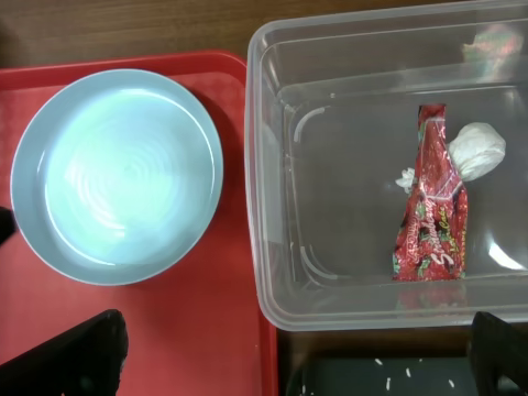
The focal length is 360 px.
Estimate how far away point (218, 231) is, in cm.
30.5
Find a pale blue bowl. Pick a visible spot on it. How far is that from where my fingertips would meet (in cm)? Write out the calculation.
Where the fingertips would meet: pixel (296, 327), depth ~ 9.5 cm
Pale blue bowl: pixel (116, 186), depth ~ 31.4 cm
Ahead = object depth - fingertip depth = 31.4 - 9.5 = 21.9 cm
Right of the fingertips ~ -16.0 cm
Down from the fingertips ~ -4.4 cm
Total distance = sqrt(ahead**2 + right**2 + down**2) = sqrt(21.9**2 + (-16.0)**2 + (-4.4)**2) = 27.5 cm
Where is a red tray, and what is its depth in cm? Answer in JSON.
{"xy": [198, 328], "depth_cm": 29.4}
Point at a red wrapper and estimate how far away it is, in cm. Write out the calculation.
Pixel: (428, 254)
Opposite edges: (428, 279), (435, 105)
Size in the image = sqrt((435 - 428)**2 + (279 - 105)**2) = 174 px
Actual size ~ 13.2 cm
Distance from the camera = focal length * actual size / size in the image = 360 * 13.2 / 174 = 27.3 cm
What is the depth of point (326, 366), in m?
0.282
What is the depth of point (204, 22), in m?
0.336
